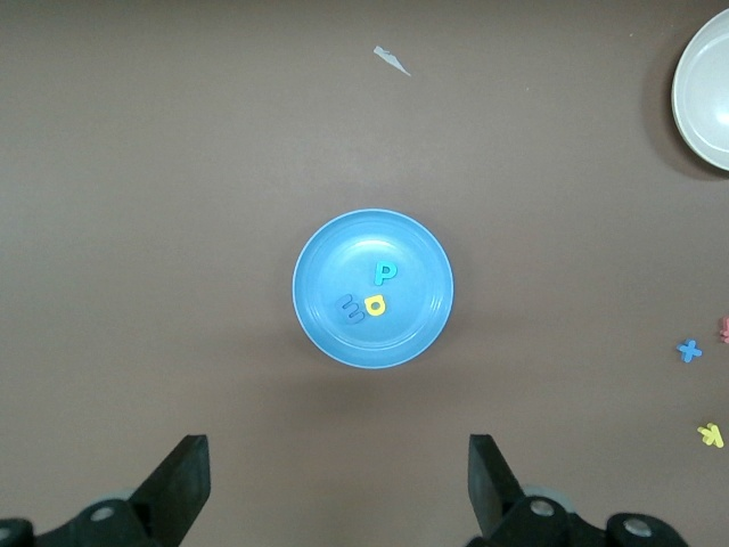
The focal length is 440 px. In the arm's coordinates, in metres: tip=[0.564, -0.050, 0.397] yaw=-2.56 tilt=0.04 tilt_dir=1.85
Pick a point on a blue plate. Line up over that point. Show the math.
Blue plate: pixel (373, 276)
Where the gripper would land: (363, 287)
Gap right in the picture ≈ 0.012 m
Gap up in the picture ≈ 0.015 m
Picture right, in the arm's axes = (cos(yaw), sin(yaw)) = (cos(-2.56), sin(-2.56)) = (-0.836, -0.549)
Picture up, in the arm's axes = (-sin(yaw), cos(yaw)) = (0.549, -0.836)
Move = gap right · picture right + gap up · picture up = 0.012 · (-0.836, -0.549) + 0.015 · (0.549, -0.836) = (-0.002, -0.019) m
Goal = tip + move = (0.564, -0.050) + (-0.002, -0.019) = (0.562, -0.069) m
Distance to move = √((-0.002)² + (-0.019)²) = 0.019 m
Lined up already (within 0.02 m)? 0.019 < 0.02, so yes
